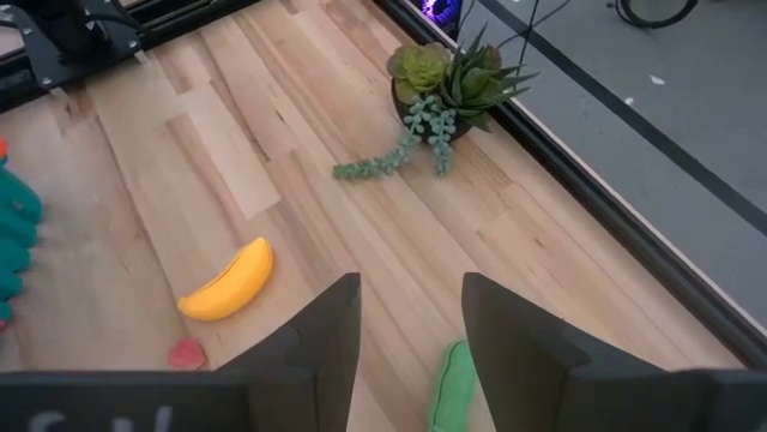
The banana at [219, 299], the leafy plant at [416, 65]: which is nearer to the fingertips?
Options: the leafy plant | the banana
the banana
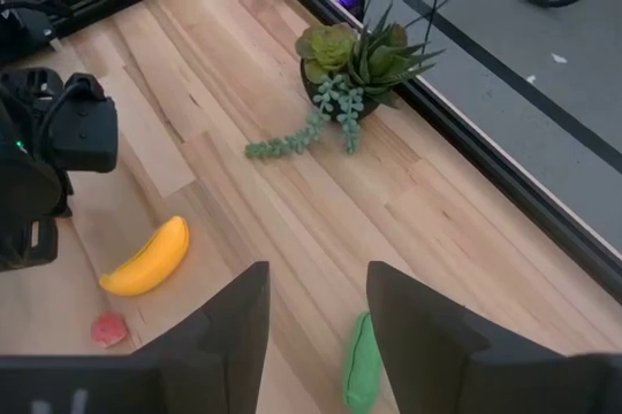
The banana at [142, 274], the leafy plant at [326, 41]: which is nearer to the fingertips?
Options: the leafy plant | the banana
the banana
